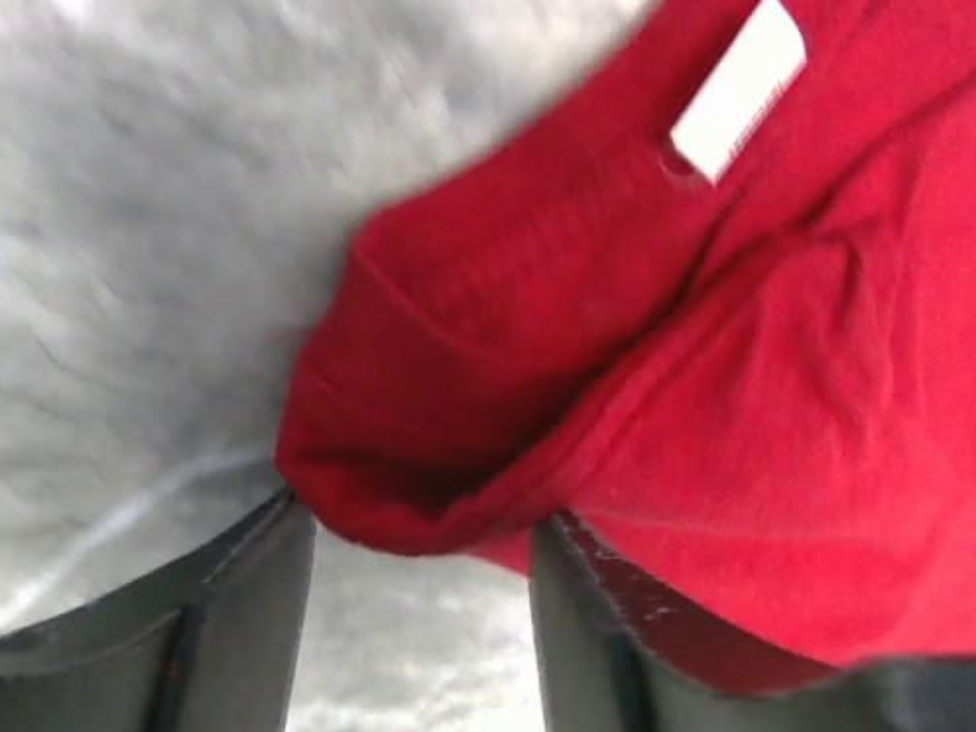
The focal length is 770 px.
Is a left pan the correct fix for the label at pixel (764, 56) being off-centre?
No.
Seen through the front of a slide of this image, which side holds the label at pixel (764, 56), right or left?
Right.
